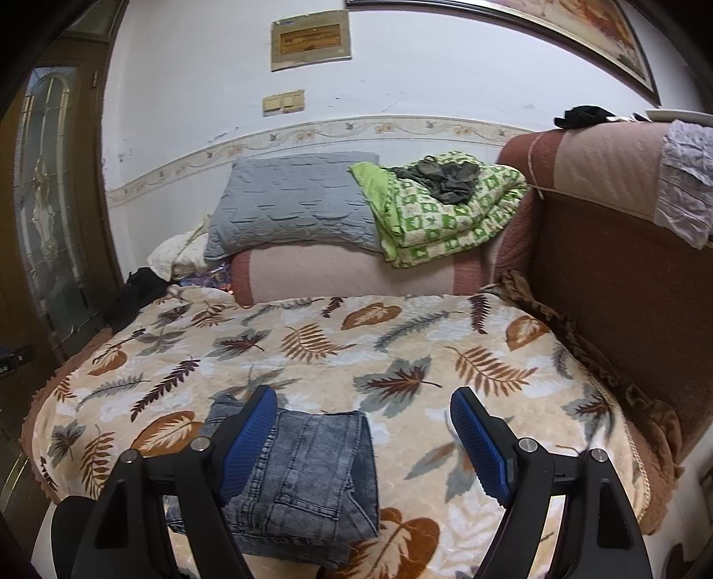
Prompt: Which is farther from the spot the photo was taken from, the surface at [428, 410] or the surface at [372, 196]?
Response: I think the surface at [372, 196].

Prompt: Which is farther from the spot the photo was taken from, the surface at [511, 144] or the surface at [221, 392]?
Response: I think the surface at [511, 144].

Prompt: Which is farther from the spot the photo was taken from, the surface at [526, 286] or the surface at [396, 407]?
Response: I think the surface at [526, 286].

Prompt: Where along the depth axis is the surface at [303, 148], counting from the camera in cm?
Response: About 89.4 cm.

Prompt: What is the Euclidean distance between the surface at [372, 196] and the surface at [526, 286] in cm?
Response: ~50.1 cm

Prompt: What is the direct line distance between the surface at [511, 144] and the surface at [303, 148] in cm?
Response: About 78.8 cm, straight-line.

